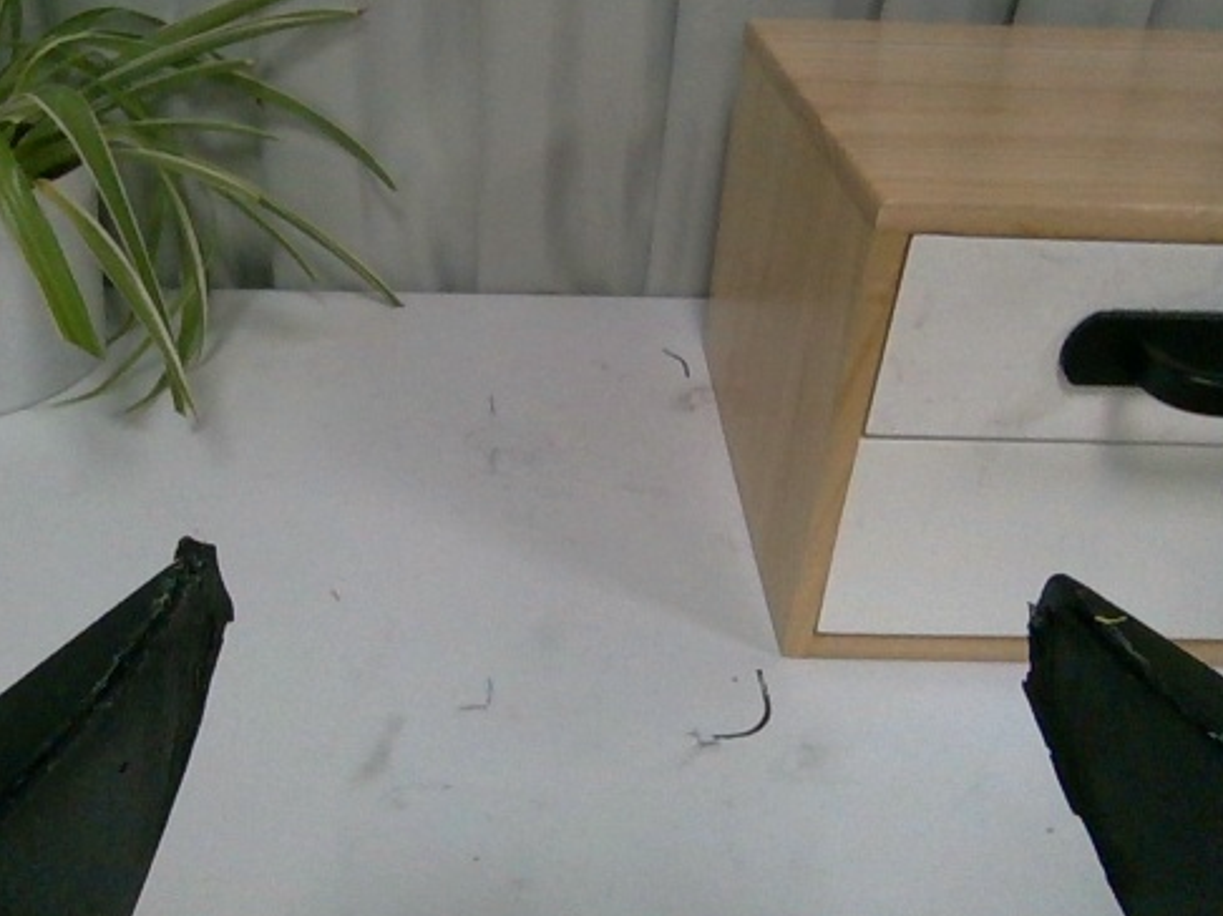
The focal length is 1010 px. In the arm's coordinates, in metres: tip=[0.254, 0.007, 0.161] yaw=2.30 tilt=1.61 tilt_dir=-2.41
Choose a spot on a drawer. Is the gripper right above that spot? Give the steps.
Drawer: at (1000, 328)
Where the gripper would land: below the image
Offset right in the image ≈ 0.157 m
Offset up in the image ≈ 0.225 m
Image right, in the arm's axes = (cos(yaw), sin(yaw)) = (cos(2.30), sin(2.30)) = (-0.666, 0.746)
Image up, in the arm's axes = (-sin(yaw), cos(yaw)) = (-0.746, -0.666)
Move = offset right × image right + offset up × image up = 0.157 × (-0.666, 0.746) + 0.225 × (-0.746, -0.666) = (-0.272, -0.033) m
Target = tip + move = (0.254, 0.007) + (-0.272, -0.033) = (-0.018, -0.026) m
Distance to move = √((-0.272)² + (-0.033)²) = 0.274 m
Lined up (within 0.02 m)? 0.274 ≥ 0.02, so no
